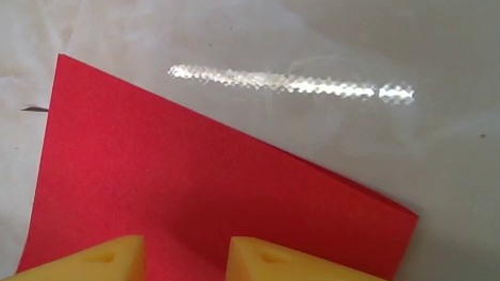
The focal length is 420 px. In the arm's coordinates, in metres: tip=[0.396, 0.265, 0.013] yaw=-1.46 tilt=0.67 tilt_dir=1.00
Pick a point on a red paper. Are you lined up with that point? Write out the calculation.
Red paper: at (135, 164)
Where the gripper would land if lowered straight down: (202, 247)
Offset right in the image ≈ -0.019 m
Offset up in the image ≈ 0.017 m
Image right, in the arm's axes = (cos(yaw), sin(yaw)) = (cos(-1.46), sin(-1.46)) = (0.111, -0.994)
Image up, in the arm's axes = (-sin(yaw), cos(yaw)) = (0.994, 0.111)
Move = offset right × image right + offset up × image up = -0.019 × (0.111, -0.994) + 0.017 × (0.994, 0.111) = (0.015, 0.021) m
Goal = tip + move = (0.396, 0.265) + (0.015, 0.021) = (0.411, 0.286) m
Distance to move = √(0.015² + 0.021²) = 0.026 m
Lined up (within 0.02 m)? 0.026 ≥ 0.02, so no
